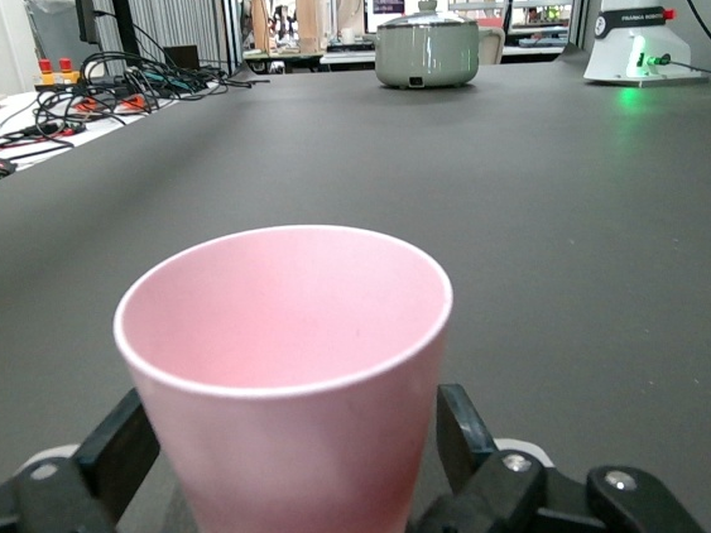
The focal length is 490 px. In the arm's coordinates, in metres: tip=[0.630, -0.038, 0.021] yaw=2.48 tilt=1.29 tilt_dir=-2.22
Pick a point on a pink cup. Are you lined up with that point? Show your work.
Pink cup: pixel (287, 356)
Spot straight below the gripper: (300, 420)
Offset right in the picture ≈ -0.001 m
Offset up in the picture ≈ 0.000 m
Picture right, in the arm's axes = (cos(yaw), sin(yaw)) = (cos(2.48), sin(2.48)) = (-0.789, 0.614)
Picture up, in the arm's axes = (-sin(yaw), cos(yaw)) = (-0.614, -0.789)
Move = offset right × picture right + offset up × picture up = -0.001 × (-0.789, 0.614) + 0.000 × (-0.614, -0.789) = (0.001, -0.001) m
Target = tip + move = (0.630, -0.038) + (0.001, -0.001) = (0.631, -0.039) m
Length of the move = √(0.001² + (-0.001)²) = 0.001 m
Lined up (within 0.02 m)? 0.001 < 0.02, so yes
